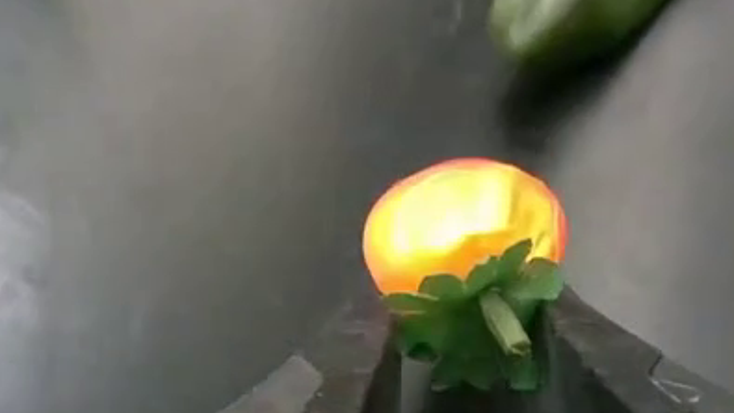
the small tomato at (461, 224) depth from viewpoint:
9.0 centimeters
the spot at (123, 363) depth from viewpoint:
14.9 centimeters
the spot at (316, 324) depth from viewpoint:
14.3 centimeters
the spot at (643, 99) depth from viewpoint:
15.6 centimeters
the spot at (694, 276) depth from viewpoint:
12.9 centimeters
